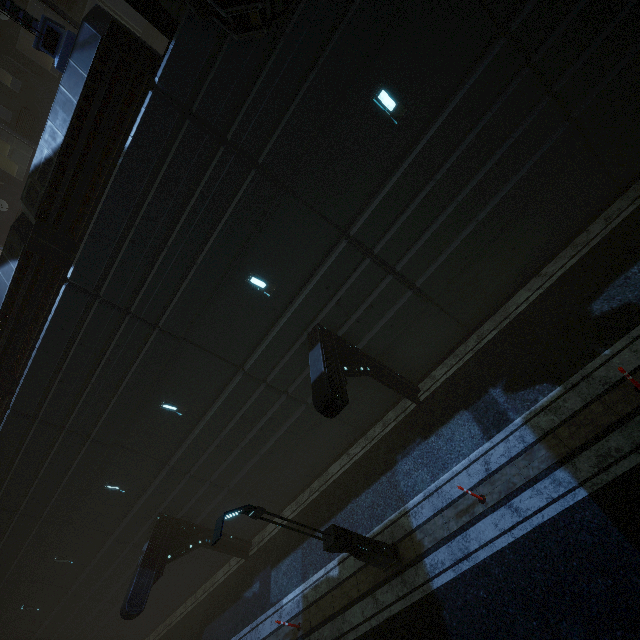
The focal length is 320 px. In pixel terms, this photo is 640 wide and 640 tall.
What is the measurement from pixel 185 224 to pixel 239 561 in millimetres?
16815

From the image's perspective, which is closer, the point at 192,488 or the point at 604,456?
the point at 604,456

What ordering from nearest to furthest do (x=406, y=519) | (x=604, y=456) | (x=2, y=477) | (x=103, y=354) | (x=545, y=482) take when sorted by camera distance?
1. (x=604, y=456)
2. (x=545, y=482)
3. (x=406, y=519)
4. (x=103, y=354)
5. (x=2, y=477)

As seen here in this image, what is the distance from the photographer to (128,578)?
17188 millimetres

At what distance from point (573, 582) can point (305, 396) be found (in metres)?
8.42

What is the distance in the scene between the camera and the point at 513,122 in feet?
27.6

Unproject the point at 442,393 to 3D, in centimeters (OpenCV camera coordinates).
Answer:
(432, 259, 1128)

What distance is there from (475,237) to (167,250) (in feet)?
30.2

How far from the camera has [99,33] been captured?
7.44 meters

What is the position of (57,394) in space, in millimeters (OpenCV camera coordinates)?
(-9280, 2634, 11312)

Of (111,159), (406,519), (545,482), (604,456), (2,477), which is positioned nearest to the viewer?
(604,456)

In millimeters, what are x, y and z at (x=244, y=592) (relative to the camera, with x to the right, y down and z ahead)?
(-3465, 12507, 14688)

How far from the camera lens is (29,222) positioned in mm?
9602

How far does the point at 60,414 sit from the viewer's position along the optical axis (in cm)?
1173

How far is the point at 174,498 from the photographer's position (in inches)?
567

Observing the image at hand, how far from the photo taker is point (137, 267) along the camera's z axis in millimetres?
9438

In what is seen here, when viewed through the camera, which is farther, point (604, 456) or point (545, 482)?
point (545, 482)

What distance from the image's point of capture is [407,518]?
9.84 metres

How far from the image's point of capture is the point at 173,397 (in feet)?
39.5

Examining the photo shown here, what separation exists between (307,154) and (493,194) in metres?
5.45

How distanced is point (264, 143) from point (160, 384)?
890cm

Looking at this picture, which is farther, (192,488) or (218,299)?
(192,488)

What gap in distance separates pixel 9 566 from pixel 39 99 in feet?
75.1
